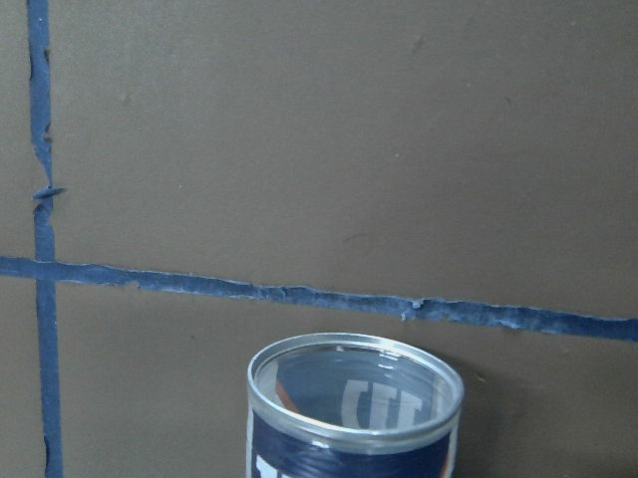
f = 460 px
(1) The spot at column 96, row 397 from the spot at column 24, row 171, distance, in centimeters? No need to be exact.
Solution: approx. 11 cm
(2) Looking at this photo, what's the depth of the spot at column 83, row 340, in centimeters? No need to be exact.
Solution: approx. 22 cm
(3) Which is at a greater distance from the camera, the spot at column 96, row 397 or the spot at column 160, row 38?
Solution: the spot at column 96, row 397
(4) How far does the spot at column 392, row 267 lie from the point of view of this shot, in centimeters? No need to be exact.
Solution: approx. 20 cm
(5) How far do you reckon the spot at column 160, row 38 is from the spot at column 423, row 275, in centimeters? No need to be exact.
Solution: approx. 15 cm
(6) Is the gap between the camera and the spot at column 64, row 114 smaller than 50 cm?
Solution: yep
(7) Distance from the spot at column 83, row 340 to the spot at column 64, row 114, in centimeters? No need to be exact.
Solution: approx. 11 cm
